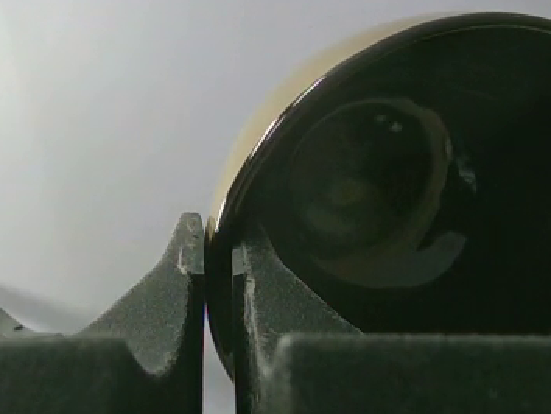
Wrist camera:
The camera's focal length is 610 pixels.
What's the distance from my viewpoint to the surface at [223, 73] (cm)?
Somewhere near 59.4 centimeters.
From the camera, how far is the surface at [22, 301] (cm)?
About 85.9 centimeters from the camera.
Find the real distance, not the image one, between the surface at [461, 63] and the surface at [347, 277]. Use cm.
7.3 centimeters
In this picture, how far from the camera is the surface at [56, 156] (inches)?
28.8 inches from the camera.
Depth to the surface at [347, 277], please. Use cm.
19.6 centimeters.
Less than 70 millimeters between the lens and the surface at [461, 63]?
No.
